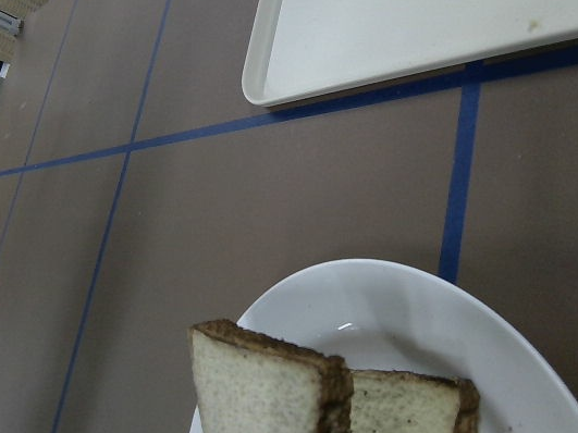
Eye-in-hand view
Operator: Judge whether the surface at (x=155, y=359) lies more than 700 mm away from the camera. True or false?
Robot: False.
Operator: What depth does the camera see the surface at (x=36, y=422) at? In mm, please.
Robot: 543 mm.
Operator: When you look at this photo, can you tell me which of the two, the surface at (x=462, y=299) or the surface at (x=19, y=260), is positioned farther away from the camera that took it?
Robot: The surface at (x=19, y=260).
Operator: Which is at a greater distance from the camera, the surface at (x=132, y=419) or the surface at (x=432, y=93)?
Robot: The surface at (x=132, y=419).
